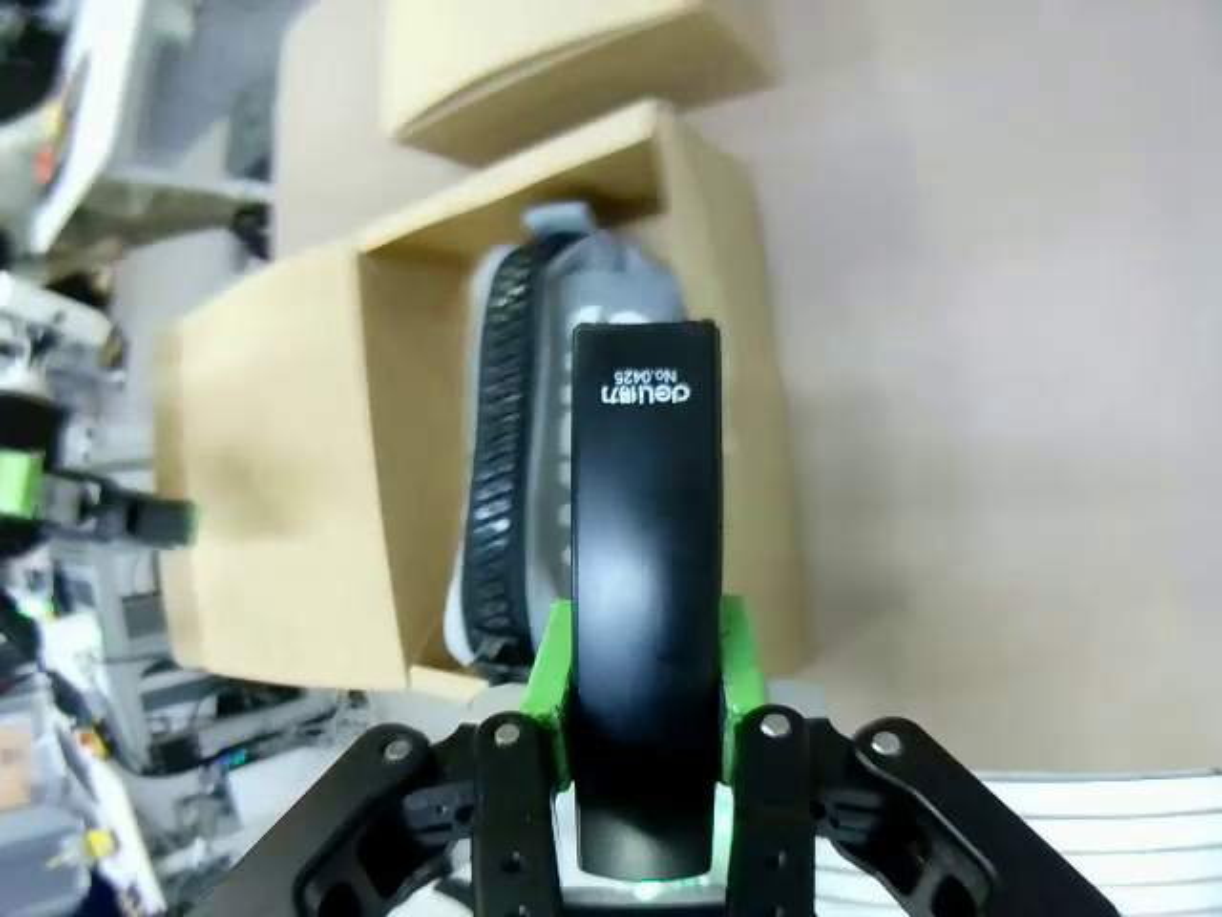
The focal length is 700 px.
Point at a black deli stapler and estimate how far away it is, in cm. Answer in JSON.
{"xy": [648, 516], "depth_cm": 11.7}
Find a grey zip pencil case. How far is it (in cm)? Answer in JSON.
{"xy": [522, 419], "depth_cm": 27.1}
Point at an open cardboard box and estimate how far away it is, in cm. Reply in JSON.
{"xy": [270, 476], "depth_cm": 36.1}
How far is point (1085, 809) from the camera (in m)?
0.241
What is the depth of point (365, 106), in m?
0.456
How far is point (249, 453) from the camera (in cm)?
36.8
